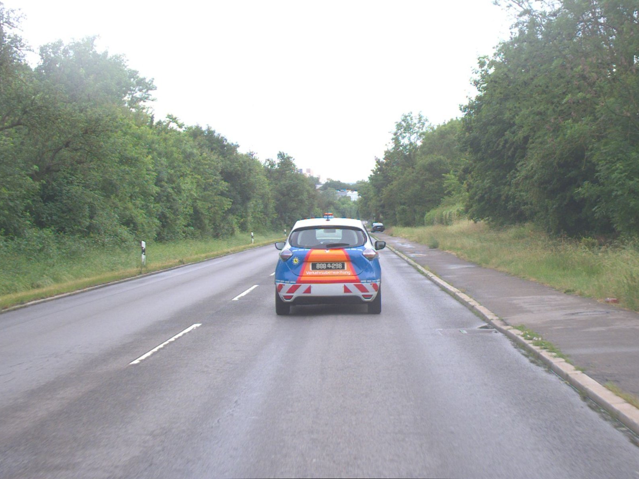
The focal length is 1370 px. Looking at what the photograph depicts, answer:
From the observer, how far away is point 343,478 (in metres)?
8.00

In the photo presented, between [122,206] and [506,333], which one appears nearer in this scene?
[506,333]

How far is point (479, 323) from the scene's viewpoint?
65.1 ft

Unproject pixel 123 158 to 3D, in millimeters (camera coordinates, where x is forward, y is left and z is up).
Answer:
(59267, 8499, 3480)

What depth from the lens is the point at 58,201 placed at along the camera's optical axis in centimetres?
5445

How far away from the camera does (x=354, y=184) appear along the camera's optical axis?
20716mm

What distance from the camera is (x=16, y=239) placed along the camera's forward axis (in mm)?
44625

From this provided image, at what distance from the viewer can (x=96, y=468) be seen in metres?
8.27

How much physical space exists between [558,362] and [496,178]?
5306cm

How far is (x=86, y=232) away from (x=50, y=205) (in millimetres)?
2297

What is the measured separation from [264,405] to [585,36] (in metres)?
29.7

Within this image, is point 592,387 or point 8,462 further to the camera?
point 592,387

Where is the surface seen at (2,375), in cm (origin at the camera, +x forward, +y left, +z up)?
(1408, 326, -138)

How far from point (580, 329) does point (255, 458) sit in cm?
942

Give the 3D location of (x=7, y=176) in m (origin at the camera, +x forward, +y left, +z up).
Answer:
(41.92, 9.54, 1.91)

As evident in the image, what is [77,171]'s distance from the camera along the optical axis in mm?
54914

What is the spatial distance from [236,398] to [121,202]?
46.3 m

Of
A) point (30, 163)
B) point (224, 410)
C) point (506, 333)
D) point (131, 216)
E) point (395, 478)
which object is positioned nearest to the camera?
point (395, 478)

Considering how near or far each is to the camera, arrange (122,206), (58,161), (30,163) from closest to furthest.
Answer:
(30,163) → (58,161) → (122,206)

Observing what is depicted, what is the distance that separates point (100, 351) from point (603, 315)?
7.00m

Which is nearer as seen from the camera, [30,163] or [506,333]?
[506,333]

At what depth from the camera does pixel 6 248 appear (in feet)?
139

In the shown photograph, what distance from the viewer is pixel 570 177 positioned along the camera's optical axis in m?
51.2
